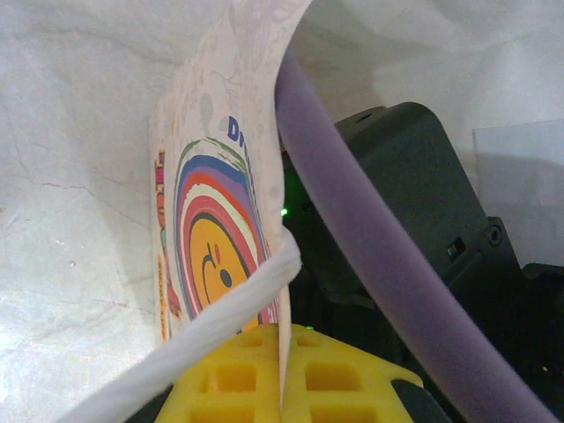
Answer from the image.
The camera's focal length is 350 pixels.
- the point at [430, 152] to the point at [55, 176] straight line (m): 0.265
- sensor-to-point at [169, 70] distance (m): 0.292
- distance from camera to the point at [506, 277] (m): 0.123
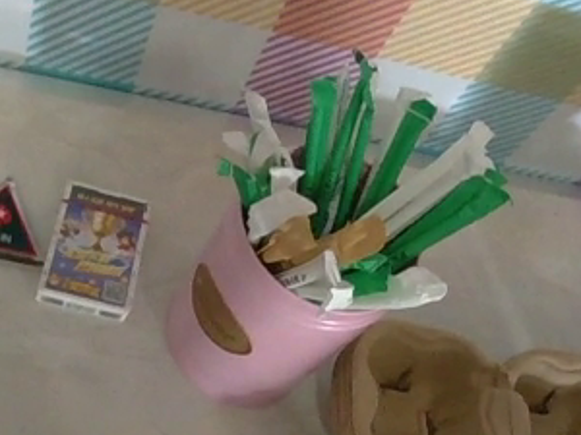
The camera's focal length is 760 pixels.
- the point at [91, 161] to the point at [204, 300] straight line (m): 0.177
- sensor-to-point at [252, 105] distance (m): 0.360
- distance from camera to the point at [41, 294] (m): 0.471
